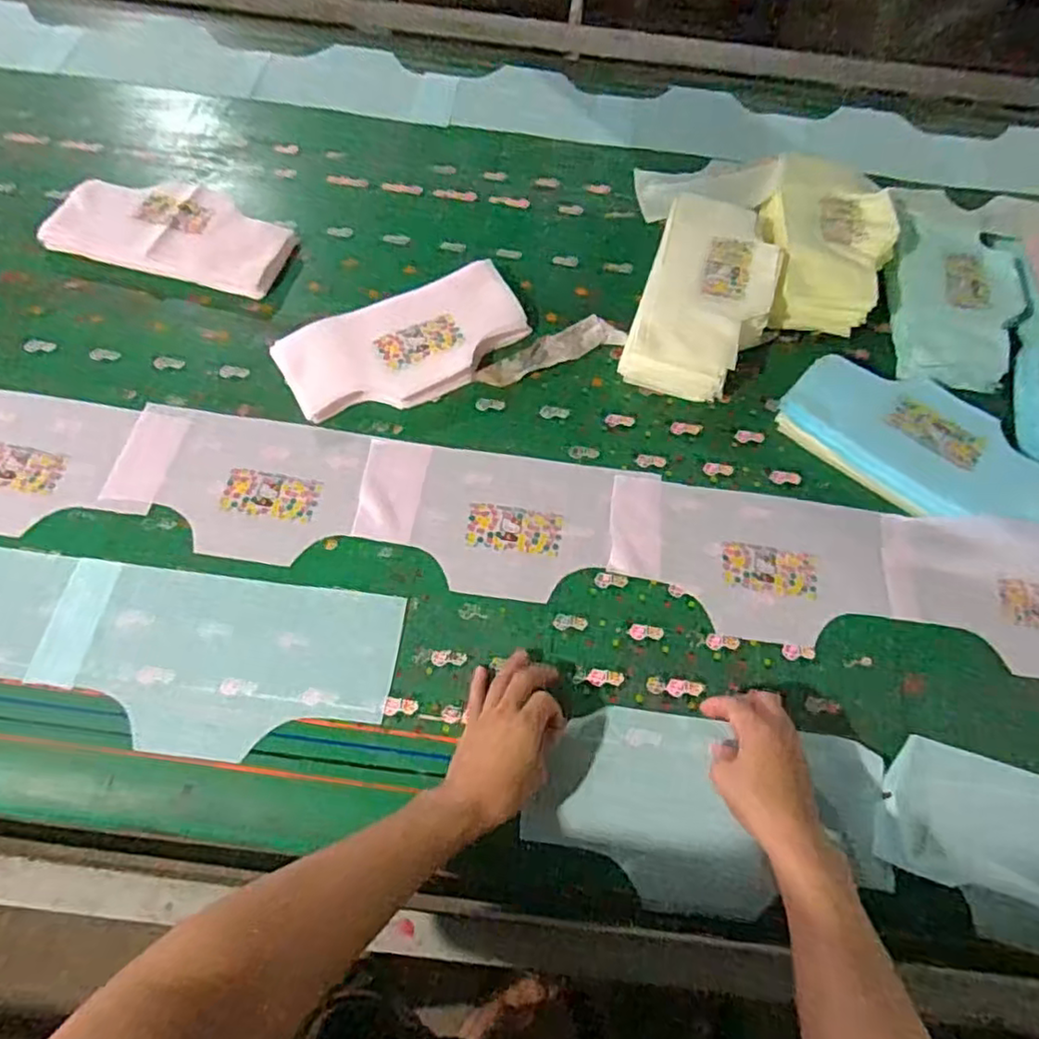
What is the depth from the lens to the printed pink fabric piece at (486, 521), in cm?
69.9
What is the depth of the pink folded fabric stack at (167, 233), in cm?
83.4
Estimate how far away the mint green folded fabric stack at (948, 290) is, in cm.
83.9
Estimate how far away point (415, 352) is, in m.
0.77
